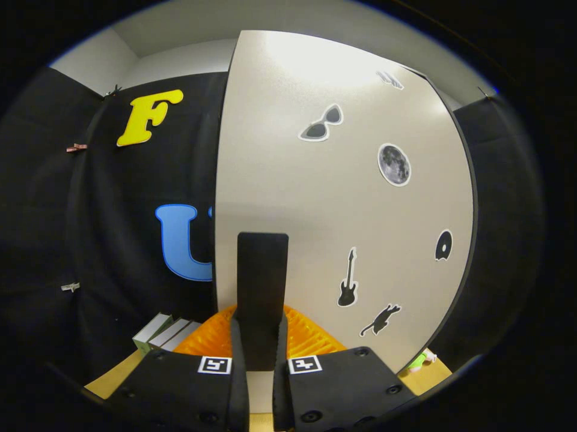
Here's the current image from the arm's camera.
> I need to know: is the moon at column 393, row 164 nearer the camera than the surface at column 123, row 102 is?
Yep
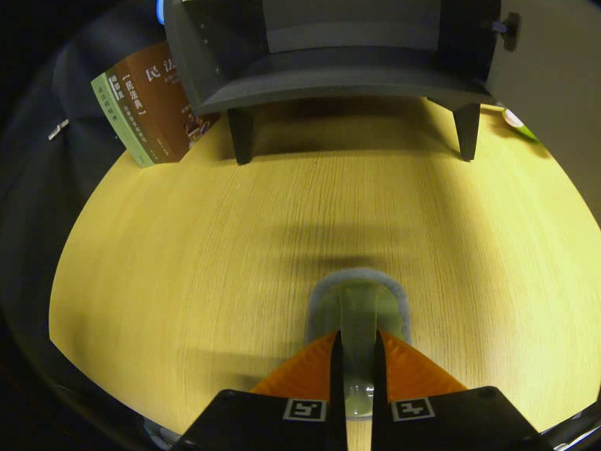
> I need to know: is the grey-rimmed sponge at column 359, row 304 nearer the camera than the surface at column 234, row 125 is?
Yep
